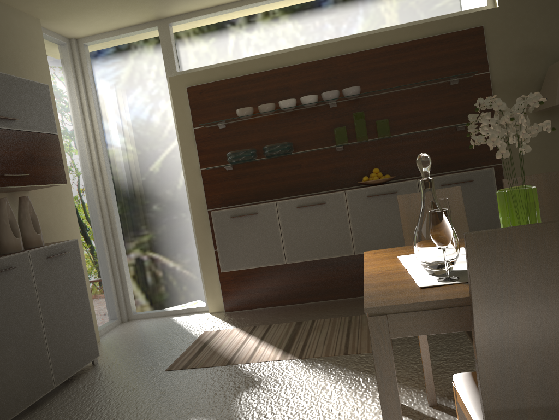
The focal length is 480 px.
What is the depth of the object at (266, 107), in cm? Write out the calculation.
Edges: (258, 109), (275, 106)
Physical size ≈ 16.1 cm
Size in the image = √((275 - 258)² + (109 - 106)²) = 17 px
Depth = focal length · physical size / size in the image = 480 · 16.1 / 17 = 454.6 cm
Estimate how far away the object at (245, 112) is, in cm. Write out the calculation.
Edges: (236, 113), (253, 110)
Physical size ≈ 16.1 cm
Size in the image = √((253 - 236)² + (113 - 110)²) = 17 px
Depth = focal length · physical size / size in the image = 480 · 16.1 / 17 = 454.6 cm
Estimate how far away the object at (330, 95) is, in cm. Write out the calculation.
Edges: (321, 96), (339, 93)
Physical size ≈ 16.4 cm
Size in the image = √((339 - 321)² + (96 - 93)²) = 18 px
Depth = focal length · physical size / size in the image = 480 · 16.4 / 18 = 437.3 cm
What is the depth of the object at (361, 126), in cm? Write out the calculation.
Edges: (358, 112), (362, 141)
Physical size ≈ 26.5 cm
Size in the image = √((362 - 358)² + (141 - 112)²) = 29 px
Depth = focal length · physical size / size in the image = 480 · 26.5 / 29 = 438.6 cm
